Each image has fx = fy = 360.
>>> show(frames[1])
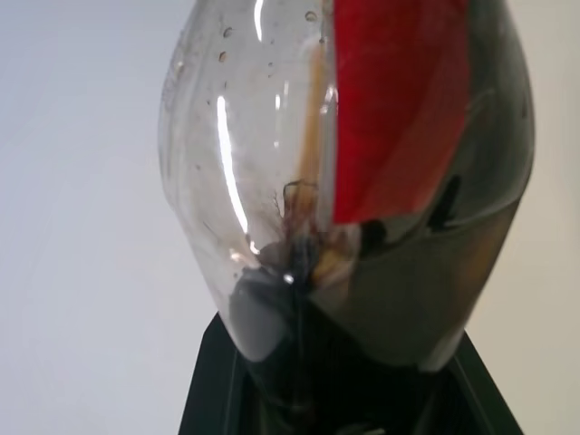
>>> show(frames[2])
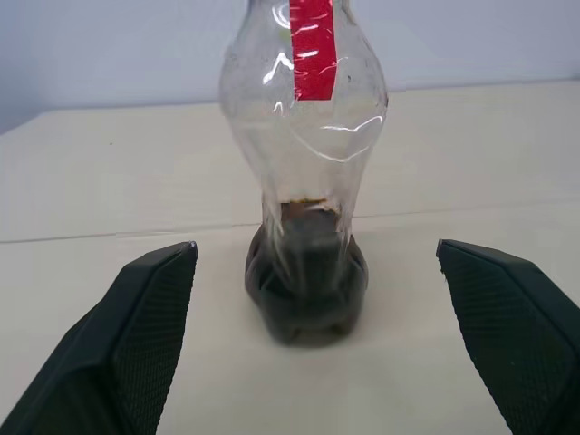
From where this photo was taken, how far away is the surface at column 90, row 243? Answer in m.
About 0.255 m.

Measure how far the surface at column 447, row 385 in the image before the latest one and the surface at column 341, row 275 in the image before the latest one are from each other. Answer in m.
About 0.032 m.

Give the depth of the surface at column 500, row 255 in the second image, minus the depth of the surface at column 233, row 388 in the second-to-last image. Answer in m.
0.022 m.

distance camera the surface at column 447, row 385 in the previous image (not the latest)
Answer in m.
About 0.069 m.

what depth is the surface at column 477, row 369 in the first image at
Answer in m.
About 0.070 m.

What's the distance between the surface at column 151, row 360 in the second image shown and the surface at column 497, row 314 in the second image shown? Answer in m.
About 0.071 m.

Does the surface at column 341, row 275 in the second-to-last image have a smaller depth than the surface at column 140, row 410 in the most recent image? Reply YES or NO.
NO.

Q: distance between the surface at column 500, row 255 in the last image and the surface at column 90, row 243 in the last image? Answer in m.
About 0.259 m.

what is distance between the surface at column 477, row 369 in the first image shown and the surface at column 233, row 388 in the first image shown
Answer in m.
About 0.048 m.

